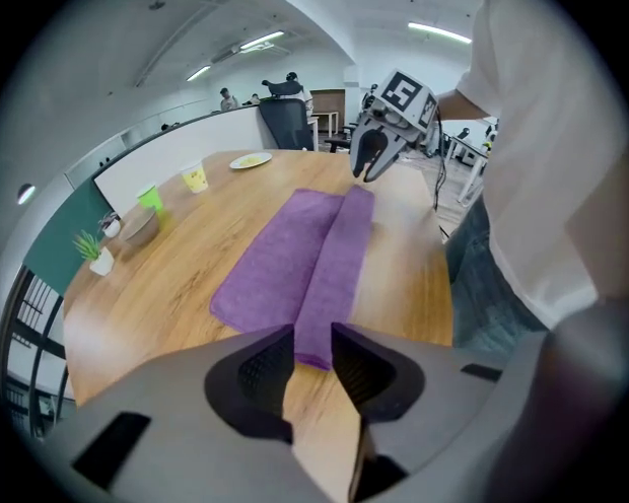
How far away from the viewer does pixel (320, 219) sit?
27.1 centimetres
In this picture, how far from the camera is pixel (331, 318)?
16.4 centimetres
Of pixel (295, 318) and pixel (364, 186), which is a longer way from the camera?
pixel (364, 186)
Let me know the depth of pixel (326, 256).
21.9 centimetres
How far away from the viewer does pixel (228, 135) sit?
72.7 centimetres
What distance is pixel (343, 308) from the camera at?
17.1 centimetres
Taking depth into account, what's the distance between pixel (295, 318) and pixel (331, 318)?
4.0 centimetres
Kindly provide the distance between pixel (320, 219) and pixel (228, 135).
96.4 centimetres
